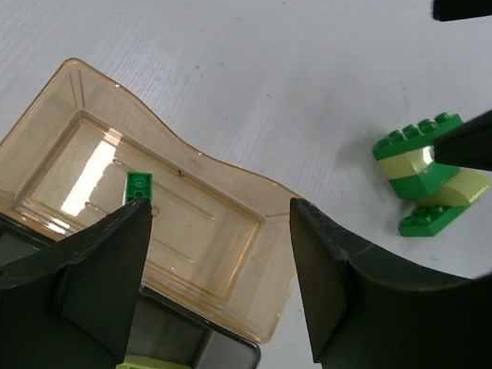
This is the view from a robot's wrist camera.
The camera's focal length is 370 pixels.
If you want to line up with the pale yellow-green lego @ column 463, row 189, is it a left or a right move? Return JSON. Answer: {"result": "right"}
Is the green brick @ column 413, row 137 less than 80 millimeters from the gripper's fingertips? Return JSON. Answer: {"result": false}
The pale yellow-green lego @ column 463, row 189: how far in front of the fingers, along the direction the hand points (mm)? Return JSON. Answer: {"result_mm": 81}
